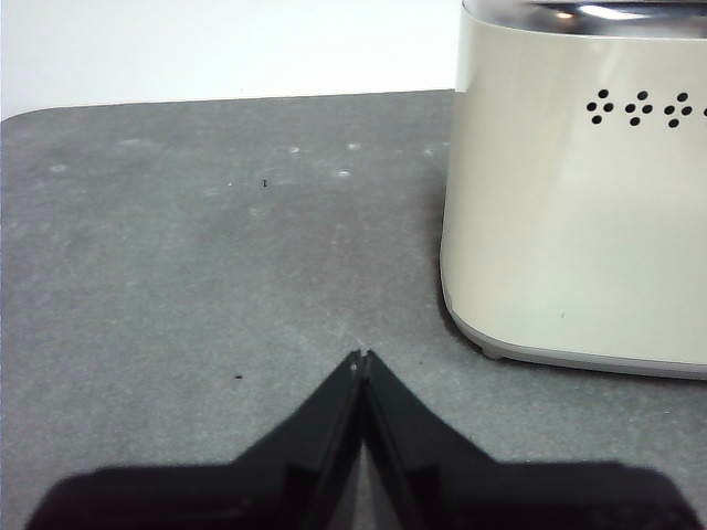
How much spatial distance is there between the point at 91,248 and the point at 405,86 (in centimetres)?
49.2

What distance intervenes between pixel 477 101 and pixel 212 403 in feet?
0.633

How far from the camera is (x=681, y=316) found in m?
0.226

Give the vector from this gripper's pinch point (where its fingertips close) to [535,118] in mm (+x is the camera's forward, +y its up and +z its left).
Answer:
(60, 83, -66)

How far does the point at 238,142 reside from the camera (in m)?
0.558

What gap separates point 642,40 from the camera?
16.8cm

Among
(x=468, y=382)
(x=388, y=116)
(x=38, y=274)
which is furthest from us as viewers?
(x=388, y=116)

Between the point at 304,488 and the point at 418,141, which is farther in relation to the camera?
the point at 418,141

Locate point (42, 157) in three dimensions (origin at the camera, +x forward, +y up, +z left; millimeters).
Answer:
(537, 116, 340)

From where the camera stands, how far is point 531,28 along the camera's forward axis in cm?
17.9

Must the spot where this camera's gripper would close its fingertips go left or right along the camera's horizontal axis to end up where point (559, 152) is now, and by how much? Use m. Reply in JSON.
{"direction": "right", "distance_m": 0.077}

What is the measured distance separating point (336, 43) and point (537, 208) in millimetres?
548

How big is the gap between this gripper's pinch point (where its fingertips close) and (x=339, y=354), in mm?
154

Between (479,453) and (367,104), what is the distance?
0.628 m

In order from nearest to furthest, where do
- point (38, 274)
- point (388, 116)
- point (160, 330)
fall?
point (160, 330), point (38, 274), point (388, 116)

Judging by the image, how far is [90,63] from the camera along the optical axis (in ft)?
2.155

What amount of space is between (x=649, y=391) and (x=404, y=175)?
28.8 centimetres

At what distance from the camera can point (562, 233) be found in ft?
0.700

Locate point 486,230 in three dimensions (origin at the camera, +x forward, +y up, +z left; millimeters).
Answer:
(231, 16, -58)

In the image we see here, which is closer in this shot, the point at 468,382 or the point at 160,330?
the point at 468,382

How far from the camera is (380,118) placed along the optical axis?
614 mm

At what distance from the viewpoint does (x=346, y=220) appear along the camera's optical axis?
0.411m

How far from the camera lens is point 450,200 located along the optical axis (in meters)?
0.268

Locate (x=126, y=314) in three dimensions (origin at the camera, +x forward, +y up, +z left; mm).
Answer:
(317, -30, 148)

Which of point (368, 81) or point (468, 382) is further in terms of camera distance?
point (368, 81)

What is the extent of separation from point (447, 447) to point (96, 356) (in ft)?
0.866

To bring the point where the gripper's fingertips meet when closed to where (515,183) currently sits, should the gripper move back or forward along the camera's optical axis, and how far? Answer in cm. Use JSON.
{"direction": "forward", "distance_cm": 7.8}
